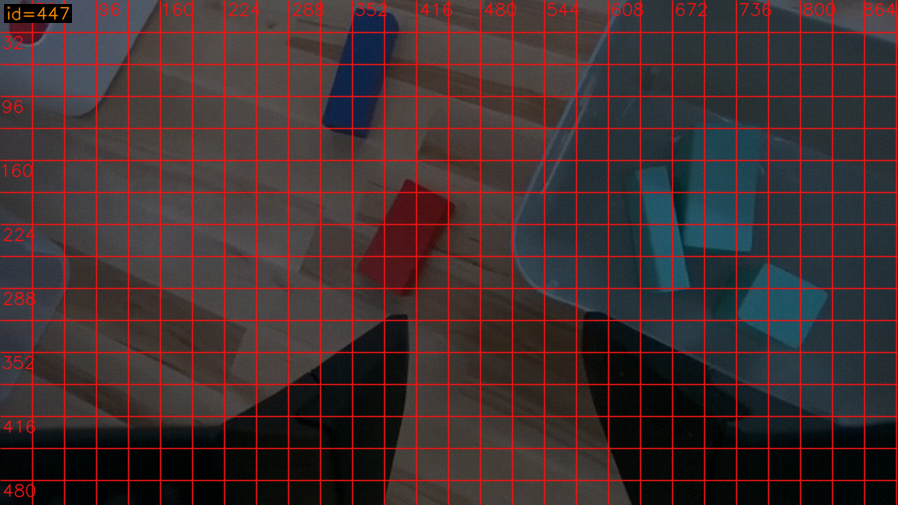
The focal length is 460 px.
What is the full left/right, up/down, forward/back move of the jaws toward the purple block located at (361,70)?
The displacement from the fingertips to the purple block located at (361,70) in the end-effector frame is 70 millimetres left, 63 millimetres up and 199 millimetres forward.
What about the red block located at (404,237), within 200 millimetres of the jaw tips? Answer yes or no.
Yes.
